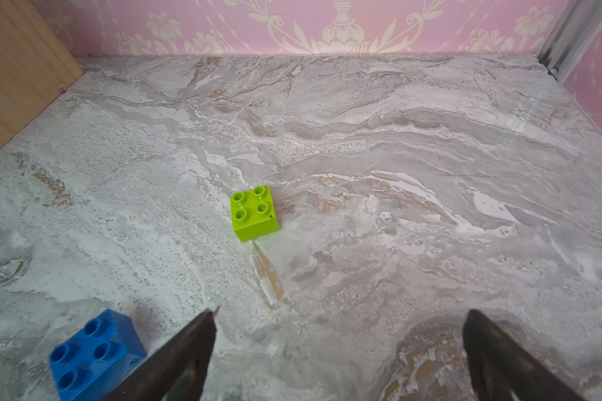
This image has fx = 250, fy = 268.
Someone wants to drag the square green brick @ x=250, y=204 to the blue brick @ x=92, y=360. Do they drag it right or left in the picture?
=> left
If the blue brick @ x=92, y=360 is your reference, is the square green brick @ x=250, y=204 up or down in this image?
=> up
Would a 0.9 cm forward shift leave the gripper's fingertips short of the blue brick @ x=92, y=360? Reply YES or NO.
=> YES
